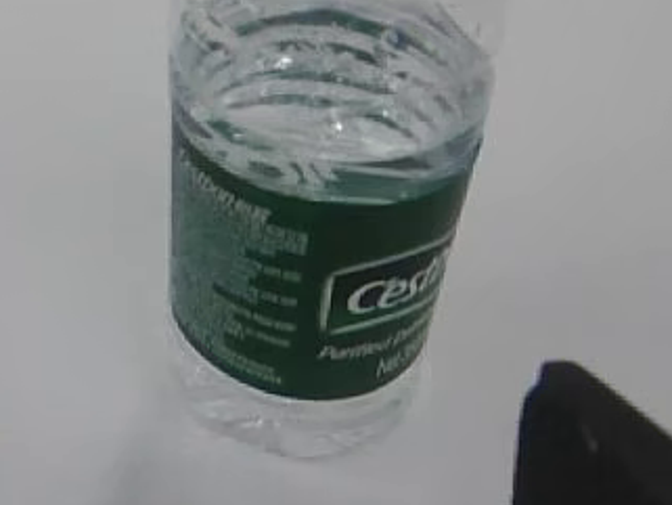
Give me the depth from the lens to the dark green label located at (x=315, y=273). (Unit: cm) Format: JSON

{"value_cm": 19.0}

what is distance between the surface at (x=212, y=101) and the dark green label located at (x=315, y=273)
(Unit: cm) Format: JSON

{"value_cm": 3.7}

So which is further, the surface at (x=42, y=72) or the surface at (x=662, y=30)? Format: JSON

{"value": "surface at (x=662, y=30)"}

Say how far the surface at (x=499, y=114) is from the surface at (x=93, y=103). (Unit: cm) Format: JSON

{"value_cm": 13.1}

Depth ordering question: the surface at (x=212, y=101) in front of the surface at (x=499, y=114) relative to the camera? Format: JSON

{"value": true}

